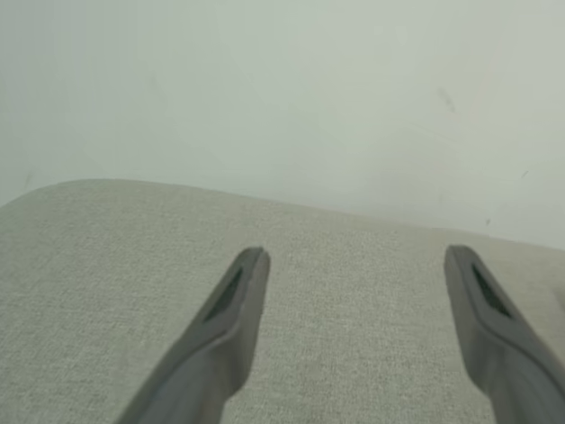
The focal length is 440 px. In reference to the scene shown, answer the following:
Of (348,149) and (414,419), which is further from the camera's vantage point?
(348,149)

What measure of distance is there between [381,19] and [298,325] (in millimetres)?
446

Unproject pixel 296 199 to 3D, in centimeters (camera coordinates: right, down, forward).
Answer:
(2.2, -2.1, 69.8)

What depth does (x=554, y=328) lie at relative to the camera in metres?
0.282

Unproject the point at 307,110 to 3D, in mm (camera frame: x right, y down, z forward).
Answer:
(34, -146, 626)

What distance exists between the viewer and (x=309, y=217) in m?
0.399

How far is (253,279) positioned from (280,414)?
0.151 meters

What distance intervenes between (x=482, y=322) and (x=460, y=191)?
0.631 metres

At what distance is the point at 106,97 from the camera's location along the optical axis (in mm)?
667

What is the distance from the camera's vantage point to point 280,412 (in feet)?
0.724

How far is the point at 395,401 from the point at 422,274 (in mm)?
121

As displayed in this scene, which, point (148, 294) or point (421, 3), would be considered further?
point (421, 3)

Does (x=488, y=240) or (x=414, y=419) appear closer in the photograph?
(x=414, y=419)

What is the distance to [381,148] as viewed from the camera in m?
0.640

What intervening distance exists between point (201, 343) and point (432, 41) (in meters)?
0.581

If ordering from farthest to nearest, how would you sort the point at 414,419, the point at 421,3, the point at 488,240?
1. the point at 421,3
2. the point at 488,240
3. the point at 414,419

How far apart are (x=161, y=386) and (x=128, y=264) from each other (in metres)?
0.262

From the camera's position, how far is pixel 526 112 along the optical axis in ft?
1.915

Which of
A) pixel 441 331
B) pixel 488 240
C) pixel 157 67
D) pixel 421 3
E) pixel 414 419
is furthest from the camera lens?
pixel 157 67

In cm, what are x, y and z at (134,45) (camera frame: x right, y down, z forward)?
(-20.2, -22.9, 62.3)

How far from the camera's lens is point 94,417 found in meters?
0.217

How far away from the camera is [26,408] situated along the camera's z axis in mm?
220

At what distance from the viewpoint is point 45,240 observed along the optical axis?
34.2 centimetres
